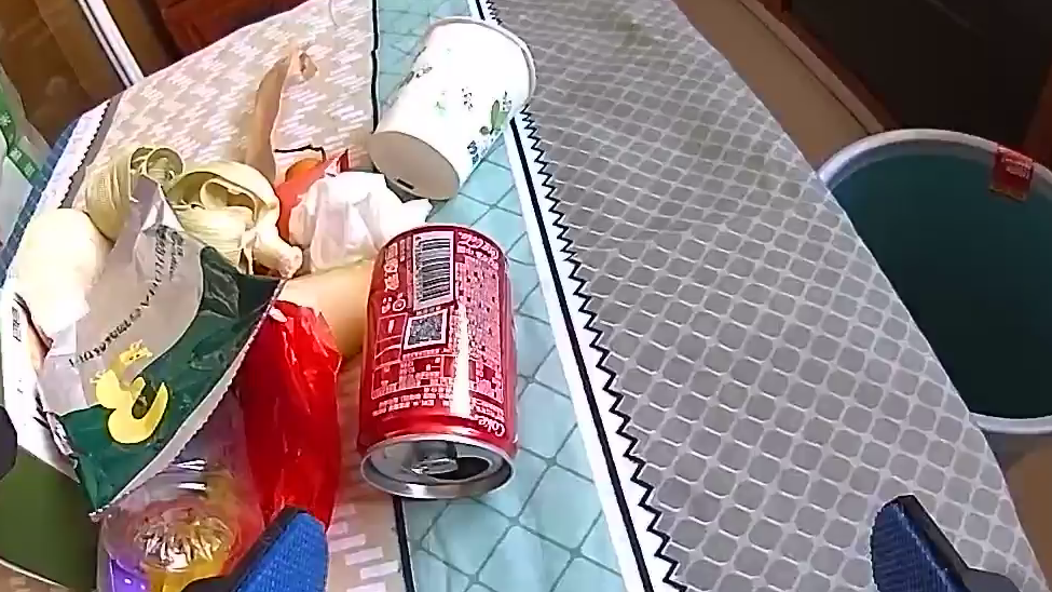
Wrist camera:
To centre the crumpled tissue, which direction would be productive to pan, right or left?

left

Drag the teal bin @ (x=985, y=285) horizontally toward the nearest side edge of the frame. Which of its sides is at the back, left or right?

left

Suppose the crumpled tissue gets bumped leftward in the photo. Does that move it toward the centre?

no

